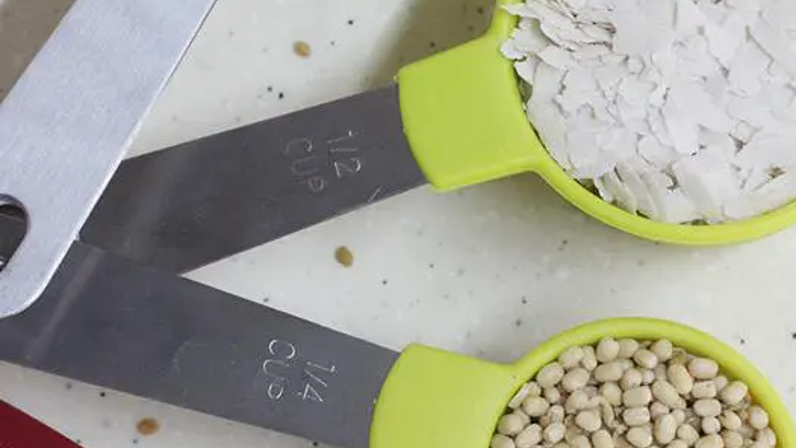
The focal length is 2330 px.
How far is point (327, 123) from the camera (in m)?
0.418
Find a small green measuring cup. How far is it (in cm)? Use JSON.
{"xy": [463, 426], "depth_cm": 41.3}
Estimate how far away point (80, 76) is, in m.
0.402
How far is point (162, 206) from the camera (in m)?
0.423
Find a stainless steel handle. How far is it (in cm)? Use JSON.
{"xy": [254, 182], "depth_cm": 42.0}
